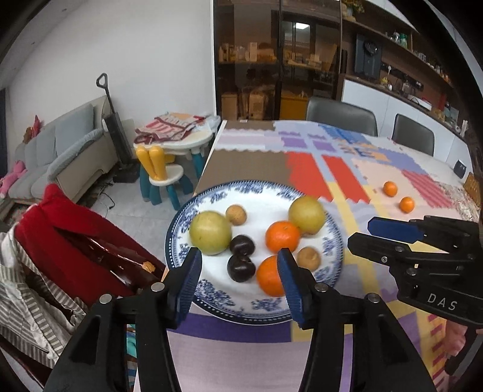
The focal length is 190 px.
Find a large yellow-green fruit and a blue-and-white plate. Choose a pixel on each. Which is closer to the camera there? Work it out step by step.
Large yellow-green fruit: at (210, 230), depth ~ 18.9 cm
Blue-and-white plate: at (228, 300), depth ~ 16.0 cm
Compare the depths: 16.0 < 18.9
Closer: blue-and-white plate
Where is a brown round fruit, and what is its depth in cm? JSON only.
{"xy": [307, 256], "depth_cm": 18.0}
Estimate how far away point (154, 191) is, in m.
1.291
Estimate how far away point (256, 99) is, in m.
1.173
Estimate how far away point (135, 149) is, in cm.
105.9
